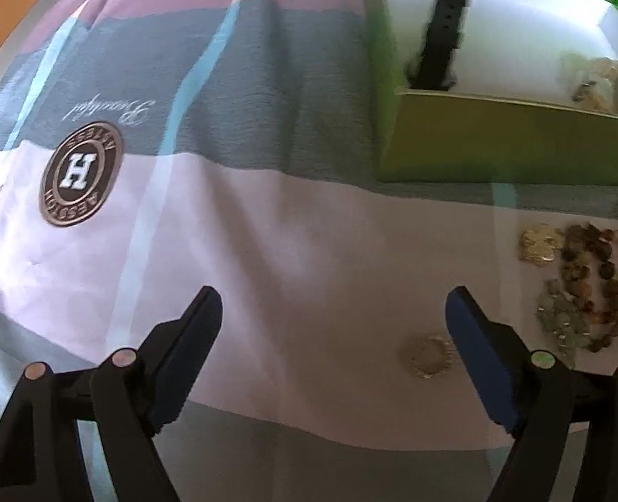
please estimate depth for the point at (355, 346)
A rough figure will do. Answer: 6 in.
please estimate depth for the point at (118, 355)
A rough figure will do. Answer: 3 in.
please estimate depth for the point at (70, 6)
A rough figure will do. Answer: 11 in.
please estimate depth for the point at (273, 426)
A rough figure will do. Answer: 6 in.
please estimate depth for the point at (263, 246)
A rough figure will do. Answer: 7 in.
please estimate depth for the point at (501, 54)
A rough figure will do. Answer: 8 in.
